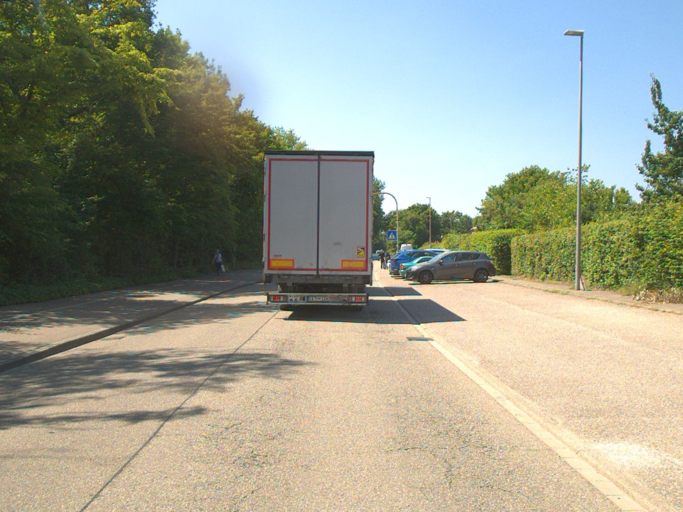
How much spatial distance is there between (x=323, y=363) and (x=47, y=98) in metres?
16.0

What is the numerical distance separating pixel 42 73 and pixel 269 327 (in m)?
9.83

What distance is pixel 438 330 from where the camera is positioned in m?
15.1

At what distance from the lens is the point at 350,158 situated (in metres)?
16.7

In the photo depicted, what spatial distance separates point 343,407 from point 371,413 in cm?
37

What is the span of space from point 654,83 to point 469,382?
1914 cm

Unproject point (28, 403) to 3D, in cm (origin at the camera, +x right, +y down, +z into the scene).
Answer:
(-325, 147, 770)

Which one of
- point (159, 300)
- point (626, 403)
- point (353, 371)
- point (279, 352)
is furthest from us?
point (159, 300)

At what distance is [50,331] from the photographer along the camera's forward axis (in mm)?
14386

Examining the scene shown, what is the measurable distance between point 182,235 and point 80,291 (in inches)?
765

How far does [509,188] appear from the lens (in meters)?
78.5

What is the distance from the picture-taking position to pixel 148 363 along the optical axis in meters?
10.4

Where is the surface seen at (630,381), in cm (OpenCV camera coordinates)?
(339, 140, 855)

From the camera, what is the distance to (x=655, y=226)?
66.1ft

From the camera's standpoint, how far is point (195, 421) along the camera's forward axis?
6.54m

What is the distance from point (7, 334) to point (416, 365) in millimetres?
7929

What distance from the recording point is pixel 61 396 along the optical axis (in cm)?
808

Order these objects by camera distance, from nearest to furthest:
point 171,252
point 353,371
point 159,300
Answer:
point 353,371 < point 159,300 < point 171,252

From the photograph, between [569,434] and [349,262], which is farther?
[349,262]

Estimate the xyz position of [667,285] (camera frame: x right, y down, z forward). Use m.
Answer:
(8.77, 0.76, 19.60)

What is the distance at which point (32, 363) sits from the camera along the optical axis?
36.4 ft

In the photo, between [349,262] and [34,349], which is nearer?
[34,349]

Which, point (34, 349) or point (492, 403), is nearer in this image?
point (492, 403)
